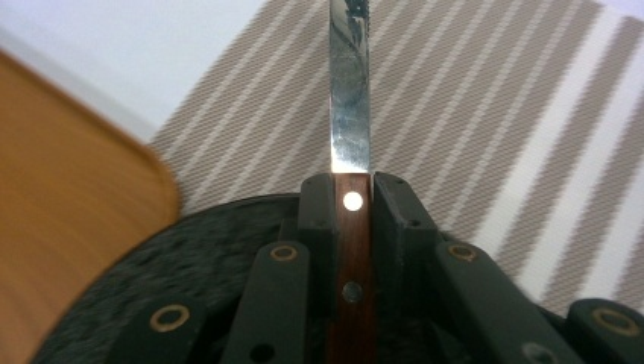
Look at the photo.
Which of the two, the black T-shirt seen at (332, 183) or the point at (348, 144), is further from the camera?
can't see any black T-shirt
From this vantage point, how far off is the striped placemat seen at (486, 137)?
approx. 15 centimeters
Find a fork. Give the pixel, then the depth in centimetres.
not in frame
